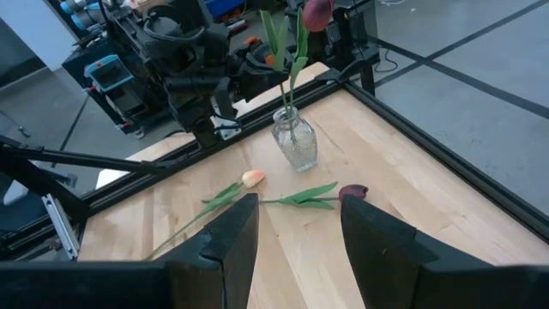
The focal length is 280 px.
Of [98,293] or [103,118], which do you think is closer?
[98,293]

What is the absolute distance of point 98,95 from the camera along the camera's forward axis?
2.47 metres

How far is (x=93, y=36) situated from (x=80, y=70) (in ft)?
1.01

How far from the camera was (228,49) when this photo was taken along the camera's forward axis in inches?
17.49

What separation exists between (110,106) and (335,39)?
2.12 metres

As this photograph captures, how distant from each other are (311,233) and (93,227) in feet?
1.75

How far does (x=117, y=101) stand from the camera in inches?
101.81

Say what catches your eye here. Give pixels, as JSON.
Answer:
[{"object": "clear glass vase", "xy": [295, 142]}]

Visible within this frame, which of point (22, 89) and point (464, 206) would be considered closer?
point (464, 206)

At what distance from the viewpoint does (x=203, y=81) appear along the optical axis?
1.494ft

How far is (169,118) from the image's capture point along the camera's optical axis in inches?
110.15

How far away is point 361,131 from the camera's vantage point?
579 mm

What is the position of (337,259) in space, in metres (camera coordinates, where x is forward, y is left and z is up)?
(0.408, -0.091, -0.152)

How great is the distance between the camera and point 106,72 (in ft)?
7.57

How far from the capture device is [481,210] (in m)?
0.39

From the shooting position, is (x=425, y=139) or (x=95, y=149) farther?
(x=95, y=149)

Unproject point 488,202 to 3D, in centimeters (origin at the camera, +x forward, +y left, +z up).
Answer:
(39.2, -30.4, -6.5)

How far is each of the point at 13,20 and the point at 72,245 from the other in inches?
213.20
